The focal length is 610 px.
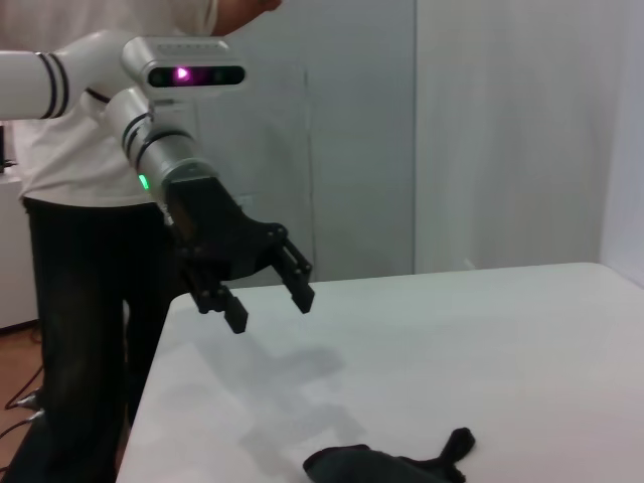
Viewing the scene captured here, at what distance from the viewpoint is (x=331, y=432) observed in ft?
1.683

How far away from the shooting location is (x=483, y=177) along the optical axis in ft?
4.479

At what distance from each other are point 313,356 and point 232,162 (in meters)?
1.088

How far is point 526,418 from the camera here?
0.522 metres

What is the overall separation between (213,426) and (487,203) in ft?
3.216

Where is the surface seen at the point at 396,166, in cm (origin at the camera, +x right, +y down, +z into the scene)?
(18.3, -20.7, 163.8)

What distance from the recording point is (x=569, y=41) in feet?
3.495

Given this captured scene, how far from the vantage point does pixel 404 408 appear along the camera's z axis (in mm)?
541

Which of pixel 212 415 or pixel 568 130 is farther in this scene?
pixel 568 130

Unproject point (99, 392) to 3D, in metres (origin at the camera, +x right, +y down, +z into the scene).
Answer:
(-0.518, 0.337, 1.387)

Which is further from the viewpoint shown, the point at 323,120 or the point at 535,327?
the point at 323,120

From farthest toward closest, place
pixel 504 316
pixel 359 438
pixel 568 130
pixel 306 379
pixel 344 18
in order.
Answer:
pixel 344 18 → pixel 568 130 → pixel 504 316 → pixel 306 379 → pixel 359 438

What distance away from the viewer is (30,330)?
2377 millimetres

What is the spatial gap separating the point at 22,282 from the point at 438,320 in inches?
82.29

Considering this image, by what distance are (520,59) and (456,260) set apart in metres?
0.523

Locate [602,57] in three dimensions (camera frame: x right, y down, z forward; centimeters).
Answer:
(44.4, -30.2, 100.0)

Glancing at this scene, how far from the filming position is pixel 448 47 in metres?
1.423

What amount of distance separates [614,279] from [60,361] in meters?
1.123

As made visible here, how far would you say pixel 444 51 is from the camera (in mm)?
1444

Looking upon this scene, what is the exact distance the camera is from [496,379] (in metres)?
0.577

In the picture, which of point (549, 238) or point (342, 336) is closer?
point (342, 336)

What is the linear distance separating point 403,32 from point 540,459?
1.246 meters

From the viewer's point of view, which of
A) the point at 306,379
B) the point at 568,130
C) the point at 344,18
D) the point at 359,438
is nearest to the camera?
the point at 359,438
